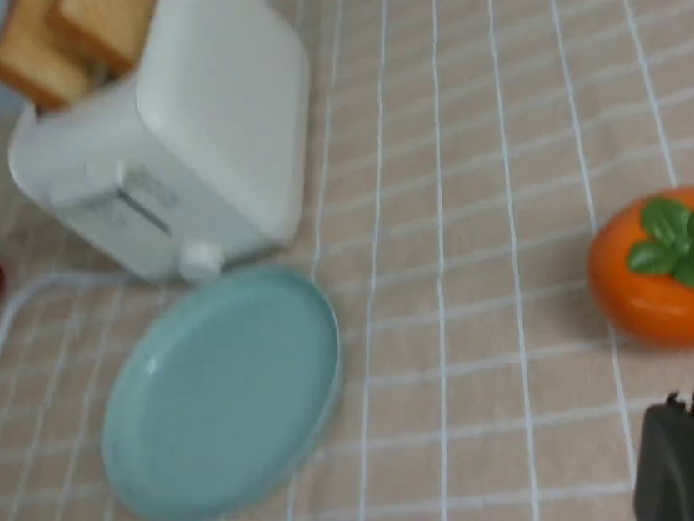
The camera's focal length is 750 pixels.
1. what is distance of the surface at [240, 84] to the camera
53.2 cm.
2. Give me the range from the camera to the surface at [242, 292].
54.6 cm.
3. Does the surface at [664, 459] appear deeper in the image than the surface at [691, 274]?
No.
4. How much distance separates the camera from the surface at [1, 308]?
73.6 cm.
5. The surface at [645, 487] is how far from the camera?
10.2 cm.
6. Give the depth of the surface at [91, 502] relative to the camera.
53.4 cm.
